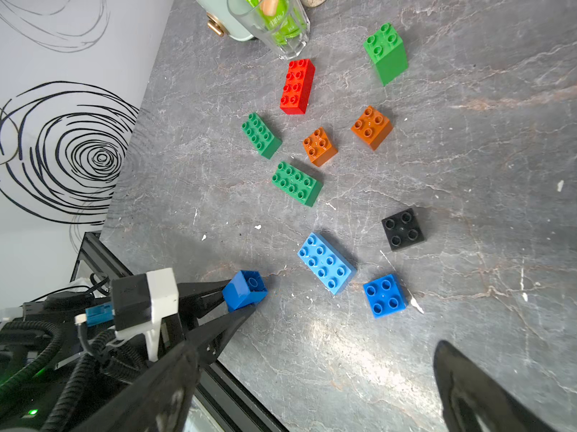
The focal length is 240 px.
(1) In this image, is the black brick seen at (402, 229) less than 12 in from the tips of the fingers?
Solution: Yes.
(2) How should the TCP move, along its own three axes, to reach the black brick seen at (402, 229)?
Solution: Right by 3.3 in / down by 1.1 in / forward by 5.6 in.
